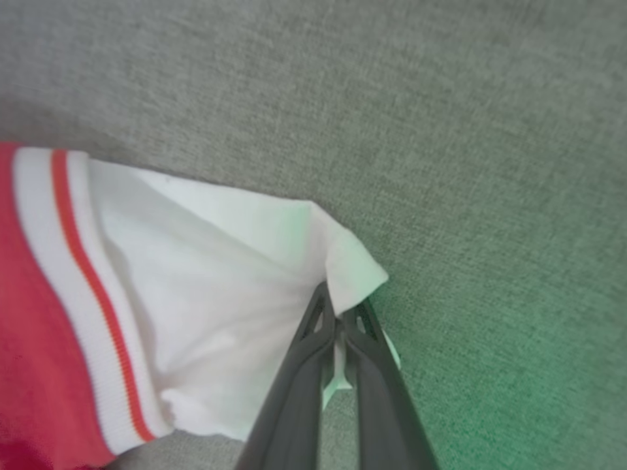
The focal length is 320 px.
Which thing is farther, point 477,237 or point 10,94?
point 10,94

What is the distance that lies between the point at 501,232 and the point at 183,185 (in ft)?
0.26

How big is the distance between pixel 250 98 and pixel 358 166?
3.1cm

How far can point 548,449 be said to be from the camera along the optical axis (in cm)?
6.7

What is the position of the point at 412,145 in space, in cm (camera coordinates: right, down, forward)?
(2.1, -1.9, 6.9)

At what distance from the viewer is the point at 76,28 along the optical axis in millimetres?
94

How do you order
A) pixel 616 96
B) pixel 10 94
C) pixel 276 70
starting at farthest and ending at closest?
1. pixel 10 94
2. pixel 276 70
3. pixel 616 96

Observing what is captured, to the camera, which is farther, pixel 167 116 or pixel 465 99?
pixel 167 116

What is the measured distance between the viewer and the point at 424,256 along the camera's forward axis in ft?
0.23

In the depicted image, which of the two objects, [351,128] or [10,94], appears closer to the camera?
[351,128]

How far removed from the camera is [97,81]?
93 mm

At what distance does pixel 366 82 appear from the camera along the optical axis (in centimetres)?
7.1

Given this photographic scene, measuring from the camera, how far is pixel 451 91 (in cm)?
6.6

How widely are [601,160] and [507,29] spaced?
3.1cm

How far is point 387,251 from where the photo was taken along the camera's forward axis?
0.07 metres

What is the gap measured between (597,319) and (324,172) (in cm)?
6.7

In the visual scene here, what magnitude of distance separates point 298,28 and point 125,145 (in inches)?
2.18

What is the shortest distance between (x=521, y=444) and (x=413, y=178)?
6.8 centimetres

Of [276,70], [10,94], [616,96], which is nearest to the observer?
[616,96]

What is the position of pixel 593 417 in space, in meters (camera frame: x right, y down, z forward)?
(0.063, 0.041, 0.063)

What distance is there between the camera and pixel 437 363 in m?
0.07

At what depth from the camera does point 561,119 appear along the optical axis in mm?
60

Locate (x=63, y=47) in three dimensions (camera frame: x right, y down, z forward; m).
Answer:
(-0.070, -0.052, 0.096)
